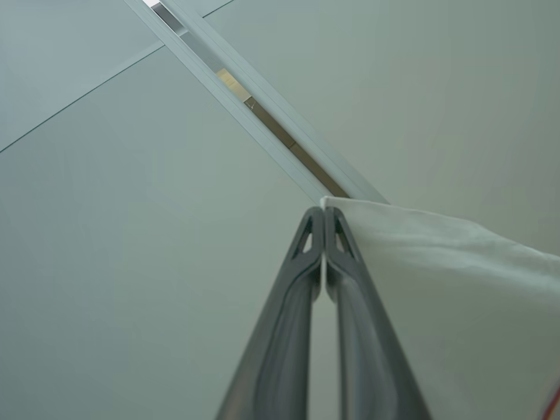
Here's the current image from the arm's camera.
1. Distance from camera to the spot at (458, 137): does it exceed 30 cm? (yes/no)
yes
